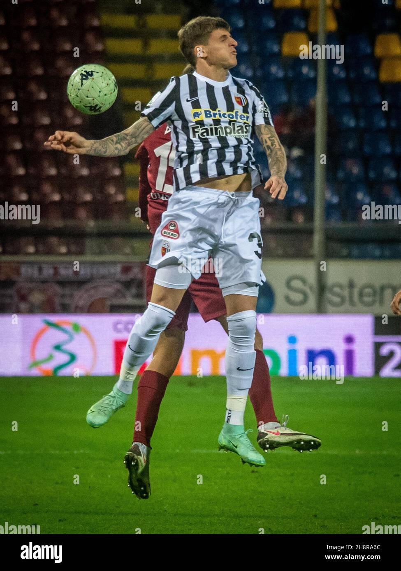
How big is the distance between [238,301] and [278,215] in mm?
10990

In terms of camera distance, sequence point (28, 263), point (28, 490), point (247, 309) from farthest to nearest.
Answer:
1. point (28, 263)
2. point (28, 490)
3. point (247, 309)

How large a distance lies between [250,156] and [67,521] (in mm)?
1763

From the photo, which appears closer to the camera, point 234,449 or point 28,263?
point 234,449

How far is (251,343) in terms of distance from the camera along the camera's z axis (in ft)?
20.0

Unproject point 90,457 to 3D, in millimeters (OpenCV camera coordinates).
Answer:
(-617, 965, 8828)

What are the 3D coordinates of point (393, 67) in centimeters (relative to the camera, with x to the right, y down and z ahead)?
(240, -272, 1953)

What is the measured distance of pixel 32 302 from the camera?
586 inches

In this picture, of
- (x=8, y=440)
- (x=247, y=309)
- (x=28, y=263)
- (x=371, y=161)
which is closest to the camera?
(x=247, y=309)

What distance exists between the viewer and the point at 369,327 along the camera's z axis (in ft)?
43.6

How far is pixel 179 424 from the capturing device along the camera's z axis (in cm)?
1070

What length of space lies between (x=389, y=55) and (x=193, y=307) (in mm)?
6425

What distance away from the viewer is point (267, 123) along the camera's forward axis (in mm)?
6258

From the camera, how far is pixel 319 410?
11664 mm

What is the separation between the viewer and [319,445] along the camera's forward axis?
6070mm

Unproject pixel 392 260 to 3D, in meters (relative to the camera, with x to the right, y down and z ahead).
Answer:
(1.84, -0.24, 15.09)

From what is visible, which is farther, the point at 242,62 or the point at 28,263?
the point at 242,62

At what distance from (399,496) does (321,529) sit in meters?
1.07

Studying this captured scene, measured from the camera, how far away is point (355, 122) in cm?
1789

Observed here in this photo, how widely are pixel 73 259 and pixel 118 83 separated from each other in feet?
8.45

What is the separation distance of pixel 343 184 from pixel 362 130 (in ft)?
2.71

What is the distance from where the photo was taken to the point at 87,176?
17.2 m

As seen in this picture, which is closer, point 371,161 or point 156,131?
point 156,131
